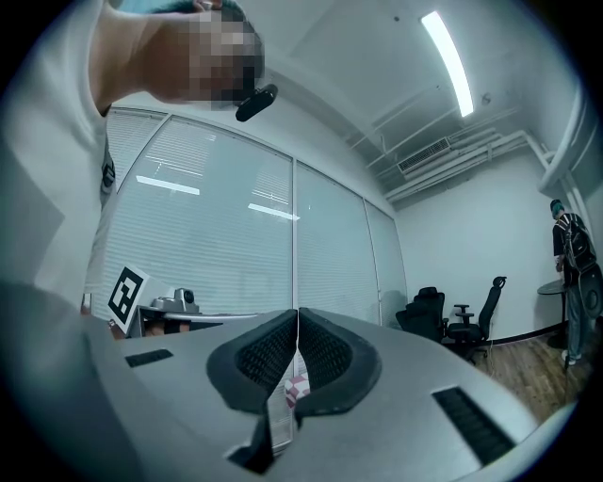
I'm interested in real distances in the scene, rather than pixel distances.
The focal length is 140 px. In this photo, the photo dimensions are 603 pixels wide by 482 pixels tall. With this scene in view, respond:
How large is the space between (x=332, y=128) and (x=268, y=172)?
1785mm

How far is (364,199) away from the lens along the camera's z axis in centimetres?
187.9

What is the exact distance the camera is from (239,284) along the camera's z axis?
720 millimetres

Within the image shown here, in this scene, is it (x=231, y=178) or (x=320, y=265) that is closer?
(x=231, y=178)

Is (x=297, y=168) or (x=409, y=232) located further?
(x=409, y=232)

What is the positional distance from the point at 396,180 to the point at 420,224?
40.48 inches

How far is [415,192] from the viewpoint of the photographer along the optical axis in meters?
2.268

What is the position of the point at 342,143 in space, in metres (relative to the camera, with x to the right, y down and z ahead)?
(0.662, -1.562, 2.085)

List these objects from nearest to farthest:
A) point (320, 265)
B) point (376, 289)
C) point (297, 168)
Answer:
point (320, 265), point (297, 168), point (376, 289)

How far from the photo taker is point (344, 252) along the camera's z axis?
4.241 feet

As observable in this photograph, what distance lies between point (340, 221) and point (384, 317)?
1270 mm

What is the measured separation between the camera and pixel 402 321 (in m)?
1.339

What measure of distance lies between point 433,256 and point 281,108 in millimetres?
3263

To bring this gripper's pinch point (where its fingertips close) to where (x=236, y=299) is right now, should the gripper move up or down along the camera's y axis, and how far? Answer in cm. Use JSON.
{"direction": "down", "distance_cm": 27.6}

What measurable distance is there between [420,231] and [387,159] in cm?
151.1

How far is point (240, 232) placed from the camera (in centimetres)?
80.5

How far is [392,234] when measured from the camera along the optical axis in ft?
7.421

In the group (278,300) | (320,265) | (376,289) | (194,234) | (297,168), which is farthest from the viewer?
(376,289)

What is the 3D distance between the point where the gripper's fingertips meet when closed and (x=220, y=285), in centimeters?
72.0

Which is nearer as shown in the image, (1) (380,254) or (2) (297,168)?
(2) (297,168)

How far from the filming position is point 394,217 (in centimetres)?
253.5

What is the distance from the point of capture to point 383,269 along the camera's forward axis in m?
1.705

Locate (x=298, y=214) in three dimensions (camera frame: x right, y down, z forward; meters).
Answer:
(-0.033, -0.182, 1.092)

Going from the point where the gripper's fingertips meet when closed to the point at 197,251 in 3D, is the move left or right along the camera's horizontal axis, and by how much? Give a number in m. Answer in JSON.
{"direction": "left", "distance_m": 0.531}

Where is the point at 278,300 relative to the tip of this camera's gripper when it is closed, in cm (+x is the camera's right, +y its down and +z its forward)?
(-13.8, 32.7, 71.0)

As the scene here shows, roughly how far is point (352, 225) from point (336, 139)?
59.69 inches

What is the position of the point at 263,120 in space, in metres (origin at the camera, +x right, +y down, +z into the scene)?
(-0.392, -1.184, 1.178)
